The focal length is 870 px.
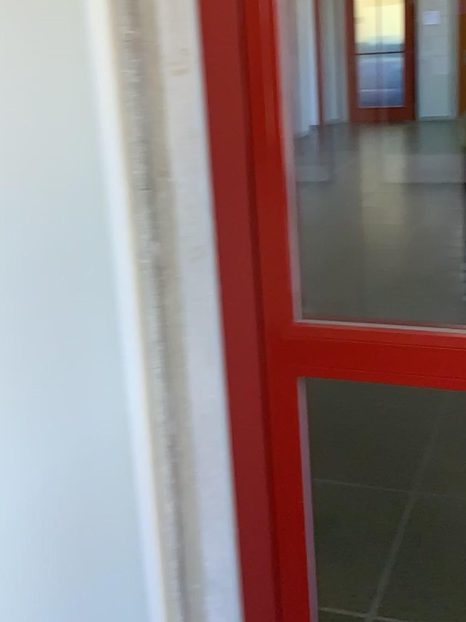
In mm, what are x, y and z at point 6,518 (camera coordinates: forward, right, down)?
(1214, -304, 277)

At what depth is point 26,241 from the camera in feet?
3.96

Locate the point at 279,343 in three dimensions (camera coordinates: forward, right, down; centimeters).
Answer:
(148, 8, 5)

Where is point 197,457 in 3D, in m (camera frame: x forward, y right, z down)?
(1.53, -0.06, 0.25)

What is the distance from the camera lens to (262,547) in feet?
5.40

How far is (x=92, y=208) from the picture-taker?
1.35m

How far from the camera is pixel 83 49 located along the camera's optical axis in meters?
1.29

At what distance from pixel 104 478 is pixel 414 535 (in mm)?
1624

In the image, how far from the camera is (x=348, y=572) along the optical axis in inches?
104

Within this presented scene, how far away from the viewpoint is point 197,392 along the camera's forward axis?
149cm

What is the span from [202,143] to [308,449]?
0.60 meters

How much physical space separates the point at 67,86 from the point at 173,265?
34 centimetres

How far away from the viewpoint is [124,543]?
4.97 ft

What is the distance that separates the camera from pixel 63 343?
4.29 feet

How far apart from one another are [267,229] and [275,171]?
98 mm

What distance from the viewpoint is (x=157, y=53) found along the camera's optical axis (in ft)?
4.39
